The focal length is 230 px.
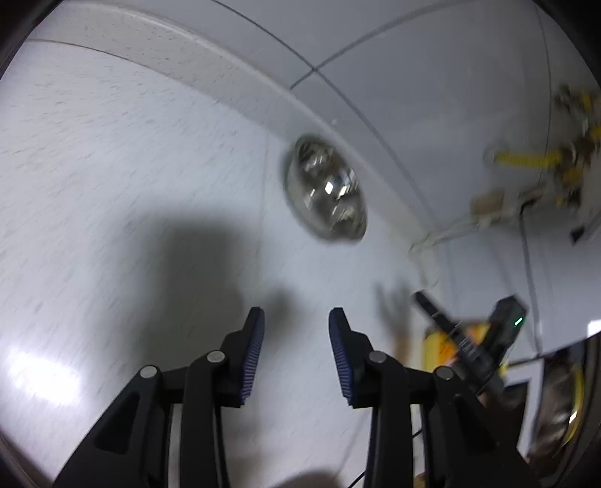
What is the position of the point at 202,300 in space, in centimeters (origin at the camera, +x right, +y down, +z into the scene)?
(-6.3, 3.2, 14.2)

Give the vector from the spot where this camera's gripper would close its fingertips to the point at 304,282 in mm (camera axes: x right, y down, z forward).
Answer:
(6, -5, 91)

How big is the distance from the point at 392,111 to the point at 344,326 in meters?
0.251

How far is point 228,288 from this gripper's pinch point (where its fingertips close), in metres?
0.058

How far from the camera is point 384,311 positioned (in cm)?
34.8

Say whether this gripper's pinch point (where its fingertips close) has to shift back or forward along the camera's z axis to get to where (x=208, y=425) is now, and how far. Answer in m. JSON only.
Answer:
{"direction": "back", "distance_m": 0.085}

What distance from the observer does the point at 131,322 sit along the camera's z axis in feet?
0.338

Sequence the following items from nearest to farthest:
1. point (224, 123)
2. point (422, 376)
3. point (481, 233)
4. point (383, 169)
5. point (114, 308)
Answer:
point (422, 376) → point (114, 308) → point (224, 123) → point (383, 169) → point (481, 233)

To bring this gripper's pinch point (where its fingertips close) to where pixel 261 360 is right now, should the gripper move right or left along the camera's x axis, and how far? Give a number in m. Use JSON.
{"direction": "left", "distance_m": 0.028}

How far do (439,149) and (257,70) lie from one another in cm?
26.0

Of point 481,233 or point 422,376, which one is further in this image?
point 481,233

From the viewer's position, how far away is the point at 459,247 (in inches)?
21.77

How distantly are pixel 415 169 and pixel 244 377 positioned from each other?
35.3 cm

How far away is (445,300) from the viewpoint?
0.544 metres

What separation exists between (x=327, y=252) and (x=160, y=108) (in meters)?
0.230

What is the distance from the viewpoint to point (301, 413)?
17.3cm

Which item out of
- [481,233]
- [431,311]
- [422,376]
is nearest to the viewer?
[422,376]

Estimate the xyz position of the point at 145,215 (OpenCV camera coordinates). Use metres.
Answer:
(-0.099, -0.024, 0.124)

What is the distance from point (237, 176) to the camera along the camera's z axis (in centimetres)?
19.1

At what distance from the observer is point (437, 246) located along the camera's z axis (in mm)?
607

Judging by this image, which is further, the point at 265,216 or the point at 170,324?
the point at 265,216

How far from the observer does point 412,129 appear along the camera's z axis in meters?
0.239

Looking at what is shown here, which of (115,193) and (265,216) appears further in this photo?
(265,216)

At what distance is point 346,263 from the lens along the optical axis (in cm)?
29.1

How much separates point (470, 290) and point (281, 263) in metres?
0.575

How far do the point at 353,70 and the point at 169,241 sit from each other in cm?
23.1

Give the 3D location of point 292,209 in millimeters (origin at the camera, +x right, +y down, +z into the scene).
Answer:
(-5, -45, 236)
